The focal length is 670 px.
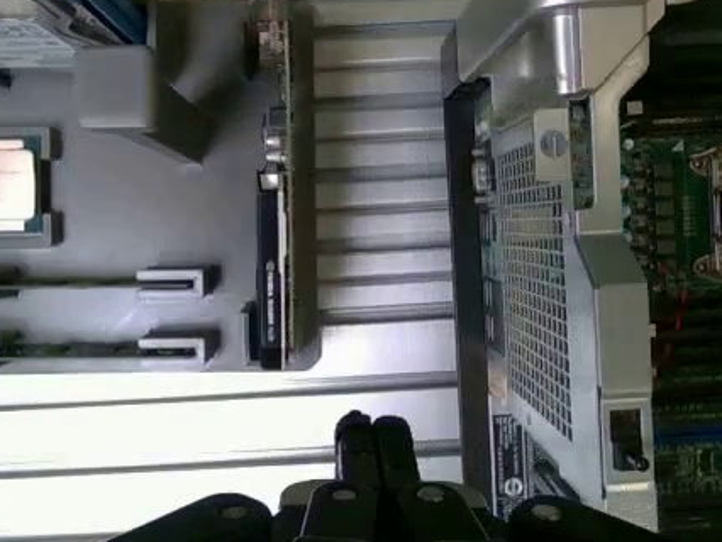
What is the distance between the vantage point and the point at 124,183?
35.9 cm

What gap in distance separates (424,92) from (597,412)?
8.50 inches

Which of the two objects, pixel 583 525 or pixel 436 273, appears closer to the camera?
pixel 583 525

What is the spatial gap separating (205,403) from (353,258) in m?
0.118

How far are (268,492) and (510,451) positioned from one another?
0.138 m

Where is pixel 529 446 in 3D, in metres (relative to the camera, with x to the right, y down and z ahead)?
(0.092, 0.095, 0.374)

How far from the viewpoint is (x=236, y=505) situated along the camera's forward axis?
0.104 meters

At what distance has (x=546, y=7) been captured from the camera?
0.698 ft

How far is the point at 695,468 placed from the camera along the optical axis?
14.90 inches

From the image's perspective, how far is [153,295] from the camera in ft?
1.138

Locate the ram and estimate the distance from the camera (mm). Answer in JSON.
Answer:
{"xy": [68, 349], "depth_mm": 358}

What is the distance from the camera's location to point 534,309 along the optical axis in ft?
0.912

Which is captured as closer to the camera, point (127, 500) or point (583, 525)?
point (583, 525)

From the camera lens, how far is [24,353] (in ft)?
1.139

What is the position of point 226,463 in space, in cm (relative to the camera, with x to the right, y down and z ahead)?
(-7.7, 11.0, 38.1)

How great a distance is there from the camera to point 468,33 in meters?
0.296

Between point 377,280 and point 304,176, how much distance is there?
0.237 feet

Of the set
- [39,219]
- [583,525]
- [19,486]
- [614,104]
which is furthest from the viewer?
[19,486]

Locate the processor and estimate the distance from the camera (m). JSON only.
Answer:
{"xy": [4, 185], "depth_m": 0.342}
